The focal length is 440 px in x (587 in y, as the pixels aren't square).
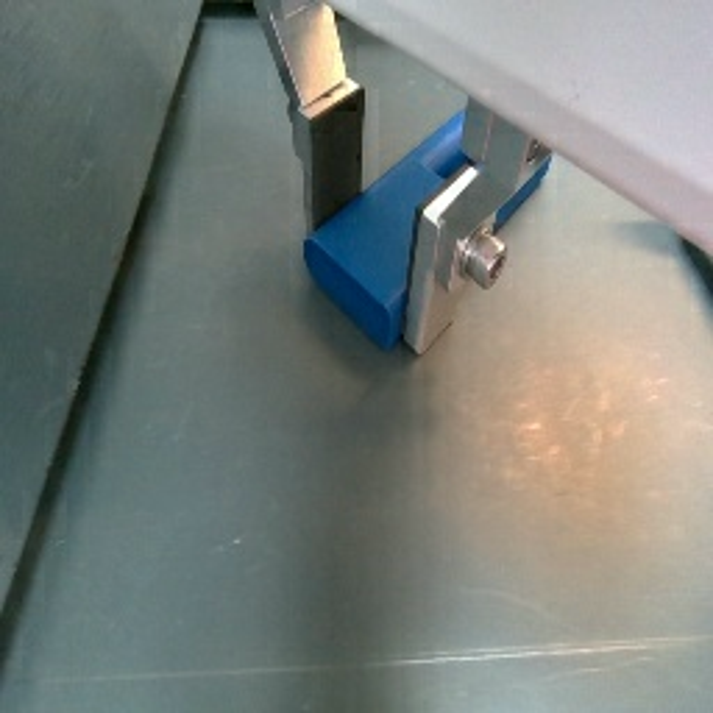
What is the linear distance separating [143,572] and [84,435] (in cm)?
3.8

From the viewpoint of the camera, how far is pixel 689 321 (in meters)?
0.147

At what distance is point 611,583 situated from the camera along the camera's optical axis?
10.7cm

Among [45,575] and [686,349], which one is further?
[686,349]

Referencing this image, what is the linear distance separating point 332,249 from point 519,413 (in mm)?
72

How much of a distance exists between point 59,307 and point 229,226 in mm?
62

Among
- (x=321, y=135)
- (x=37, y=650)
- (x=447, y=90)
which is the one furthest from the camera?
(x=447, y=90)

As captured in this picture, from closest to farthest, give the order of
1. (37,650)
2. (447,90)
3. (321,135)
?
(37,650) < (321,135) < (447,90)

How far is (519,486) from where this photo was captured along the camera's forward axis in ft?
0.390

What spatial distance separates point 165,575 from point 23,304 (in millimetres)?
67

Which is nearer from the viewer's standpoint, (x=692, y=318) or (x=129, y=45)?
(x=692, y=318)

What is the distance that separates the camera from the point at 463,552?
0.361 ft

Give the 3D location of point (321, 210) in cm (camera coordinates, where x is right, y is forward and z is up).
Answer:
(-0.9, 15.4, 4.0)

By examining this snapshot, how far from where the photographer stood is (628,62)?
55 millimetres

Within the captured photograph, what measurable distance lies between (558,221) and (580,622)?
0.374ft

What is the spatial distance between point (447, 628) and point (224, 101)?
192mm

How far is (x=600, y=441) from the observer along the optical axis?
12.5 cm

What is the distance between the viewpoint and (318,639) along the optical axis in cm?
10.0

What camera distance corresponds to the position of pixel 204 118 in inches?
7.83

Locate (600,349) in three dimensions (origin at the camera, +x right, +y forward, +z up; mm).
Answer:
(82, 141, 2)

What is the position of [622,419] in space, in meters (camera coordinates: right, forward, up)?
(0.082, 0.129, -0.013)

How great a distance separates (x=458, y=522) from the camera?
11.4cm

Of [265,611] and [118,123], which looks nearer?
[265,611]
